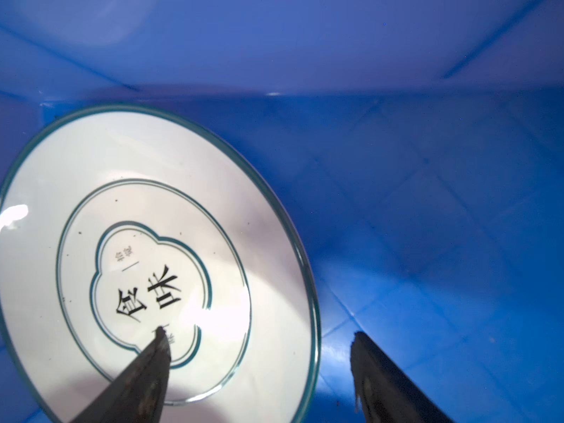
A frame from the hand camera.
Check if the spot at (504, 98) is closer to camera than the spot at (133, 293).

Yes.

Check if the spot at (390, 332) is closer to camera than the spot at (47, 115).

Yes.

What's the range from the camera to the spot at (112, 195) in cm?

The spot at (112, 195) sits about 12.5 centimetres away.

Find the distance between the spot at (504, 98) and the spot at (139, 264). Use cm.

Roughly 19.1 centimetres.

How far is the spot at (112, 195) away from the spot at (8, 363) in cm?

My estimate is 13.7 centimetres.

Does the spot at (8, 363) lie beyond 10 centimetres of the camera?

Yes.

